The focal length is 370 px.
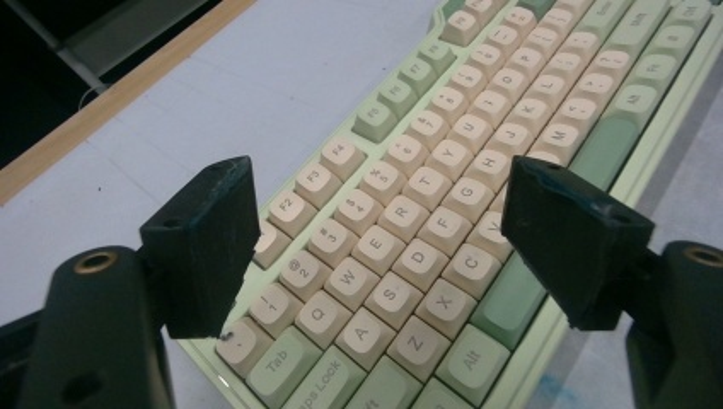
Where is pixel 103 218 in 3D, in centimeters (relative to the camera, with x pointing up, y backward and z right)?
(-1.0, -25.9, -18.3)

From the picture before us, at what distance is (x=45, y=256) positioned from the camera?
252 millimetres

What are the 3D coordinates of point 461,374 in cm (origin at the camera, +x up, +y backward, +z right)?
(-5.8, -12.6, 3.4)

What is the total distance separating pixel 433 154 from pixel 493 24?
0.104 meters

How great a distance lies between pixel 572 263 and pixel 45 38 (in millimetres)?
1651

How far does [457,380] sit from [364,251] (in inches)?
2.39

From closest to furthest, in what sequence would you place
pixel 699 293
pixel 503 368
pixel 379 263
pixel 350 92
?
pixel 699 293
pixel 503 368
pixel 379 263
pixel 350 92

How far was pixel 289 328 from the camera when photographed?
151 mm

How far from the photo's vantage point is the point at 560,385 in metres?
0.141

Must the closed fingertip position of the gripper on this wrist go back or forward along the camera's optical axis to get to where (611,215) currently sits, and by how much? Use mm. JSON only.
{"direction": "back", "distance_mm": 34}

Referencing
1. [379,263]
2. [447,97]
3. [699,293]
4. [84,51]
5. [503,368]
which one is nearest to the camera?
[699,293]

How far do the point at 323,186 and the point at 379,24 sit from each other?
0.640ft

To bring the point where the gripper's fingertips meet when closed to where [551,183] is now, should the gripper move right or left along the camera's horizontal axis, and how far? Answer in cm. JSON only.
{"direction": "right", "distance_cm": 4.1}

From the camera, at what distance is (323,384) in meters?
0.134

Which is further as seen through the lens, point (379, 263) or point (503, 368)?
point (379, 263)

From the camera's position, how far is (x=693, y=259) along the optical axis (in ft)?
0.224

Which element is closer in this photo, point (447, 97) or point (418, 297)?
point (418, 297)

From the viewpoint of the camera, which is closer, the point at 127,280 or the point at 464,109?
the point at 127,280

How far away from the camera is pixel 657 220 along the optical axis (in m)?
0.165

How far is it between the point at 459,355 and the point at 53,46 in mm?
1626

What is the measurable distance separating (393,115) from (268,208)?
0.263 ft

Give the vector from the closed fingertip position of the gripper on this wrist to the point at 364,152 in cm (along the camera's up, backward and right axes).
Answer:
(2.3, -8.5, -0.4)

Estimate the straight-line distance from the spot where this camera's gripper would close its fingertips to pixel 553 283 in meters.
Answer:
0.051

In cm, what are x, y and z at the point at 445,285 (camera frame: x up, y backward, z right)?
(-3.1, -14.4, 3.3)

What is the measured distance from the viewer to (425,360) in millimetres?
130

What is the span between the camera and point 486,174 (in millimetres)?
166

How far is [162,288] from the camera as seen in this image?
74 mm
